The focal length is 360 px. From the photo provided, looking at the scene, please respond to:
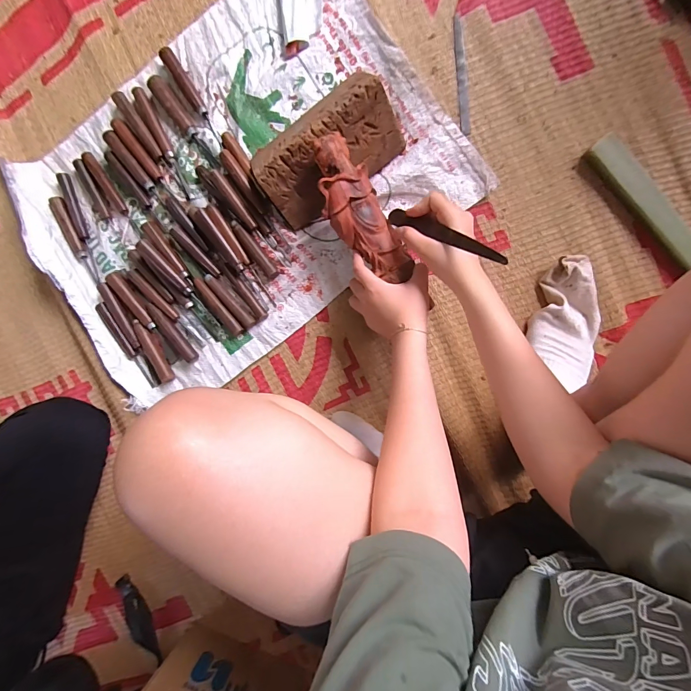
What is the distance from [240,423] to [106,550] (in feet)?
2.01

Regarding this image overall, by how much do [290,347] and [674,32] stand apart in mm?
683

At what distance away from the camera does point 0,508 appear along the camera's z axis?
52.2 cm

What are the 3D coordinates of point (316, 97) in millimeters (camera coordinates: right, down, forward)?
(-43, -374, 545)

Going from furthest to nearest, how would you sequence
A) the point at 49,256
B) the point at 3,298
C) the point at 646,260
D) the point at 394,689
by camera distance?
the point at 3,298 > the point at 49,256 > the point at 646,260 > the point at 394,689

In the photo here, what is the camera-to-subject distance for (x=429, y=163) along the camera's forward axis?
517 mm

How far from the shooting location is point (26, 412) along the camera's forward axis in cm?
54.7

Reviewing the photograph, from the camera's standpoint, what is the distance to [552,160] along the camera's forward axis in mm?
517

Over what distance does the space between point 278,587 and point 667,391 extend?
325 mm

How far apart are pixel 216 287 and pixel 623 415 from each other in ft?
1.79

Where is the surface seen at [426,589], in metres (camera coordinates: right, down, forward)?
(0.051, 0.154, 0.227)

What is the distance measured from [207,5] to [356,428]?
686 mm

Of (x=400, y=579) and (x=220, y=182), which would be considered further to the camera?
(x=220, y=182)

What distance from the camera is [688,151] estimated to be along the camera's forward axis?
1.598ft

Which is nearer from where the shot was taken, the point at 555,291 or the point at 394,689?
the point at 394,689

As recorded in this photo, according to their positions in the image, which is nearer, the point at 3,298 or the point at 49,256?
the point at 49,256

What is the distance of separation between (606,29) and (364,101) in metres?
0.34

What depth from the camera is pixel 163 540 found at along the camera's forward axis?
10.31 inches

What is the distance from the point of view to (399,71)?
0.51 meters

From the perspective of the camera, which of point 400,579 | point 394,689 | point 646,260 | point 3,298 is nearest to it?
point 394,689

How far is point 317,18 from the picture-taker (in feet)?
1.71

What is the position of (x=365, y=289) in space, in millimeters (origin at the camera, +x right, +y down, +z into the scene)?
(26, -74, 473)

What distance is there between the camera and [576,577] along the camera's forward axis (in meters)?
0.26
